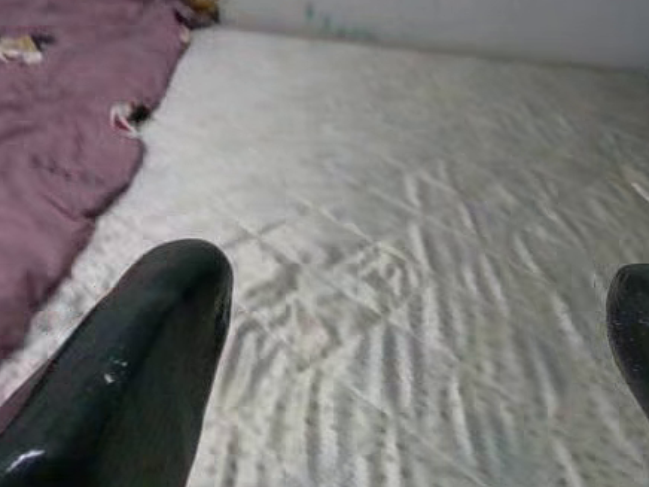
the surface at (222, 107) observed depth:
97cm
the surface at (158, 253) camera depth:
9cm
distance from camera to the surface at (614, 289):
10cm
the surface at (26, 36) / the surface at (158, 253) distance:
112cm
